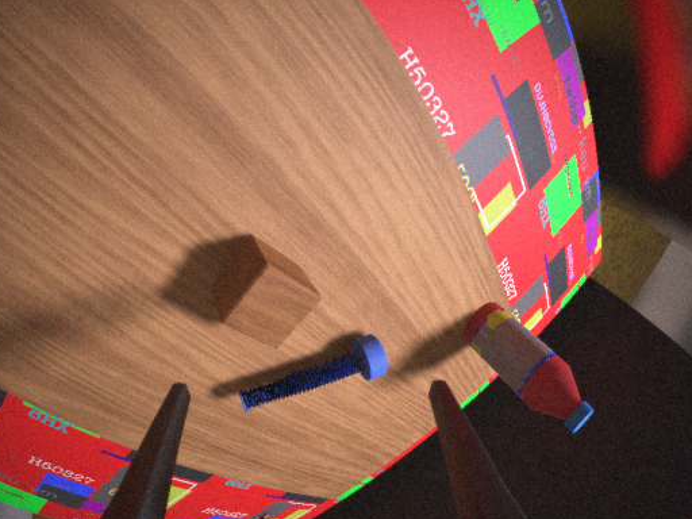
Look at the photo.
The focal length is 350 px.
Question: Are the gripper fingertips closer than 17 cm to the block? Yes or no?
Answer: Yes.

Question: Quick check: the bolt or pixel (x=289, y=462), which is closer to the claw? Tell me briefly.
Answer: It's the bolt.

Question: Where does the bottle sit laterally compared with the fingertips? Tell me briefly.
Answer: 20.9 cm right, roughly.

